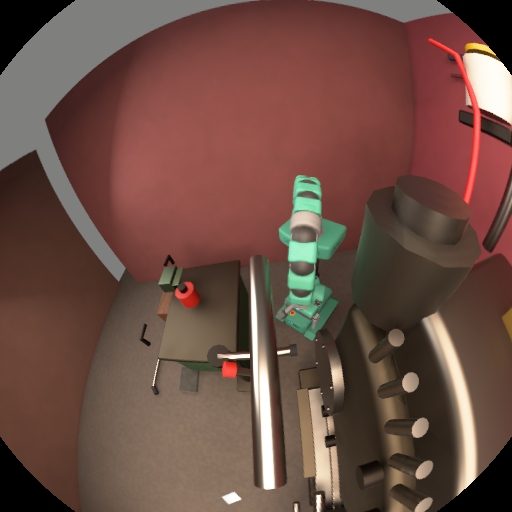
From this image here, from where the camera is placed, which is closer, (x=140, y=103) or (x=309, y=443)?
(x=309, y=443)

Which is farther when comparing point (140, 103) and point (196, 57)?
point (140, 103)

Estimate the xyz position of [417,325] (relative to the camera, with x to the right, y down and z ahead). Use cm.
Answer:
(33.0, 14.2, 26.7)

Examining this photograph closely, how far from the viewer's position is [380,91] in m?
1.017

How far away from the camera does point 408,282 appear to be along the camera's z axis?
0.228m

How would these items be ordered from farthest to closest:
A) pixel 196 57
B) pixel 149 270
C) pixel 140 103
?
pixel 149 270 > pixel 140 103 > pixel 196 57

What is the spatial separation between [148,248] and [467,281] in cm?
283.2

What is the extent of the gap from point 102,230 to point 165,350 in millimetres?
1950

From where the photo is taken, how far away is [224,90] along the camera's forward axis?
3.708ft

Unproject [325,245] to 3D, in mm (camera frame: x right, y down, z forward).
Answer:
(391, -59, 1012)

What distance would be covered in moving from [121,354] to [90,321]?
0.801m

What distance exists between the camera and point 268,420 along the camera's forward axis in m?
0.224

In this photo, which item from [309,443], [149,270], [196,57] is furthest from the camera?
[149,270]

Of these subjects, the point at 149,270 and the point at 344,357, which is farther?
the point at 149,270

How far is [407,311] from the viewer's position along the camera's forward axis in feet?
0.836

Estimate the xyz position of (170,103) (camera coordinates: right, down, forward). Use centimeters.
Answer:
(-74.8, -133.4, 115.0)

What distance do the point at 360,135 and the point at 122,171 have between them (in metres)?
2.465

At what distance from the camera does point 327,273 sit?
7.270 feet

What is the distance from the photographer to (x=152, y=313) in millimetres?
2260

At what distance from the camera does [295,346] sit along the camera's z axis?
903 mm

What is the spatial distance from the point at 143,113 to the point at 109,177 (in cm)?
83.4

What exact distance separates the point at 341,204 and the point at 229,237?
136.1 cm

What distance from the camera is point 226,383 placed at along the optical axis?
1498mm
